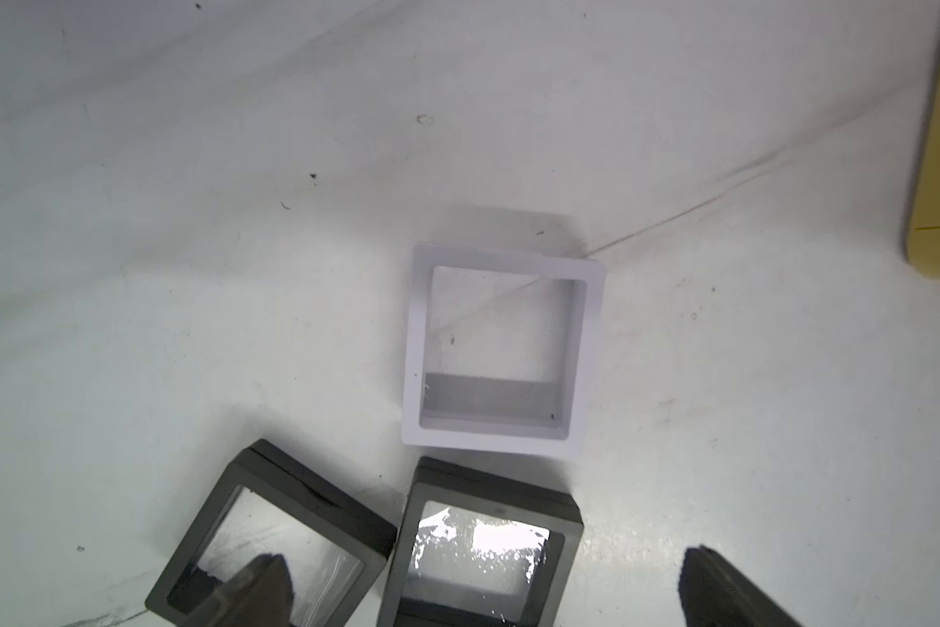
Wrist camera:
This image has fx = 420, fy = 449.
With 40 millimeters more along my pointing direction, would I still be short of the white square plastic brooch box at pixel (479,412)?
A: No B: Yes
B
How far must I translate sideways so my jaws align with the white square plastic brooch box at pixel (479,412) (mm)?
Right by 3 millimeters
